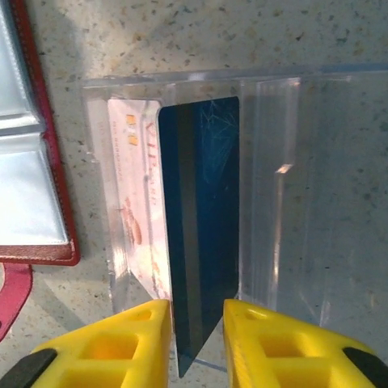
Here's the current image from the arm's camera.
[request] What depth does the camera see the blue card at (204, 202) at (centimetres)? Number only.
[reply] 10.8
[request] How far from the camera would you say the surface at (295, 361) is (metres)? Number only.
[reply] 0.058
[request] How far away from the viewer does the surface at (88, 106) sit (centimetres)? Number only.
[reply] 15.2
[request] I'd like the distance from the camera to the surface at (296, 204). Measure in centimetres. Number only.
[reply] 14.3
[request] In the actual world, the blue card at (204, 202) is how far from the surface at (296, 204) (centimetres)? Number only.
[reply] 5.5
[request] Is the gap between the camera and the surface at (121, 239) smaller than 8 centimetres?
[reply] no
